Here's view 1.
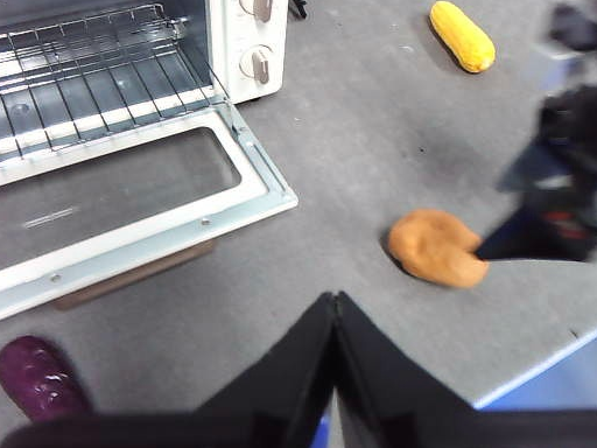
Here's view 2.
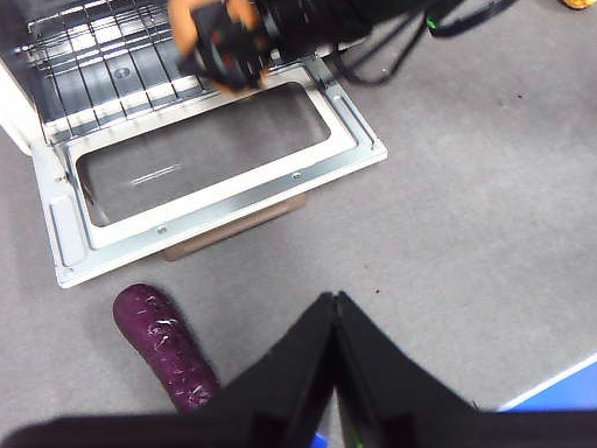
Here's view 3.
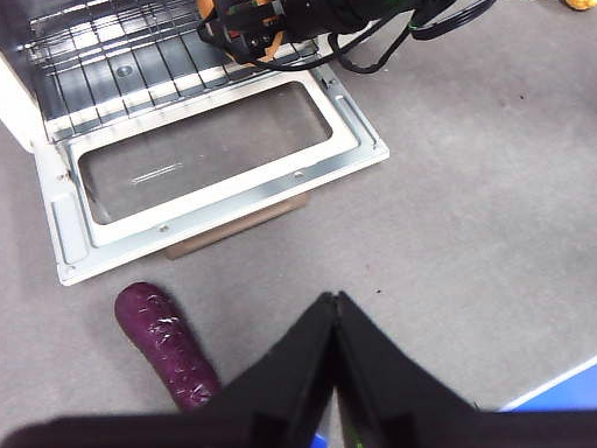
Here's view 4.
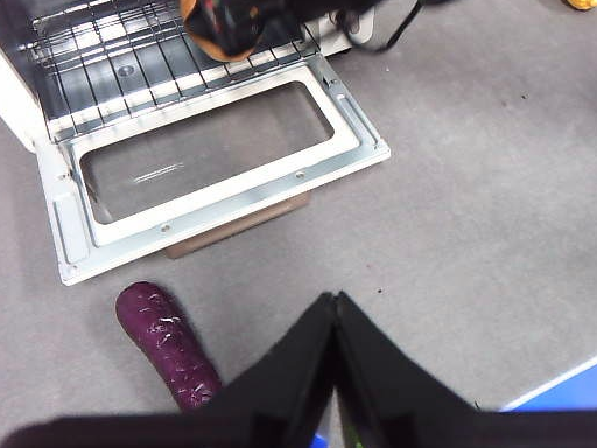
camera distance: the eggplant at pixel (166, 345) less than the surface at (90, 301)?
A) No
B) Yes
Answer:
B) Yes
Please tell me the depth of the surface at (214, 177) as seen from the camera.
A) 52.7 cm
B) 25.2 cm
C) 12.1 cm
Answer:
A) 52.7 cm
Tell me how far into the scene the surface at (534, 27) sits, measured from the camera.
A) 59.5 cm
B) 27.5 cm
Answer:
A) 59.5 cm
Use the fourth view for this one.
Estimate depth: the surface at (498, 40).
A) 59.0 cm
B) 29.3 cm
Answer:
A) 59.0 cm
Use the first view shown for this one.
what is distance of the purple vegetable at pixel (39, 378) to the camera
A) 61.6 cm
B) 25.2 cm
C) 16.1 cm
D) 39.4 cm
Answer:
D) 39.4 cm
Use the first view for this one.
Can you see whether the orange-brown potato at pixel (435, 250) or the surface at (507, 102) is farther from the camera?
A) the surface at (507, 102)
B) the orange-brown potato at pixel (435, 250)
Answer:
A) the surface at (507, 102)
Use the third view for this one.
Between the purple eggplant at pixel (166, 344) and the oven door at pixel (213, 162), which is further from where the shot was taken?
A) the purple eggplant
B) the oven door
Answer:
B) the oven door
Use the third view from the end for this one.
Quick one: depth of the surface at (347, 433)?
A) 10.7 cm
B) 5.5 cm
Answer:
A) 10.7 cm
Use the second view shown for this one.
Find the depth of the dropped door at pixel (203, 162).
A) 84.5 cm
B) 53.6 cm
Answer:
B) 53.6 cm
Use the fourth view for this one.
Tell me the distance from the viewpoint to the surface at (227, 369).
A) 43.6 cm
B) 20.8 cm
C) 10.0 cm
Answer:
A) 43.6 cm
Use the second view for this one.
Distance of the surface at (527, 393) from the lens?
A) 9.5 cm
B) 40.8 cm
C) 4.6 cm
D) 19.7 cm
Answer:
B) 40.8 cm
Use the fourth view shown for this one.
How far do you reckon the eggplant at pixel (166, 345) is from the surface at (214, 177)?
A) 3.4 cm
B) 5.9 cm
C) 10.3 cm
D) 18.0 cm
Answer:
D) 18.0 cm
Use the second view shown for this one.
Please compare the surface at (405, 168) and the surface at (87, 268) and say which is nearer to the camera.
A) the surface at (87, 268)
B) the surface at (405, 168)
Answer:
A) the surface at (87, 268)
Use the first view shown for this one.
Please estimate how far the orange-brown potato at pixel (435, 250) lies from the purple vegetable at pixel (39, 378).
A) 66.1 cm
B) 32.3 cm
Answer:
B) 32.3 cm
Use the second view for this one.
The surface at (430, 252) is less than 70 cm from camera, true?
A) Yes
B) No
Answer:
A) Yes
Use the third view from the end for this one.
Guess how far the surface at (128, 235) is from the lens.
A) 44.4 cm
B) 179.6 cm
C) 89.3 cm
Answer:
A) 44.4 cm
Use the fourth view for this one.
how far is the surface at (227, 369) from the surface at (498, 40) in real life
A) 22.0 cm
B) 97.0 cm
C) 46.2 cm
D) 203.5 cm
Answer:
C) 46.2 cm
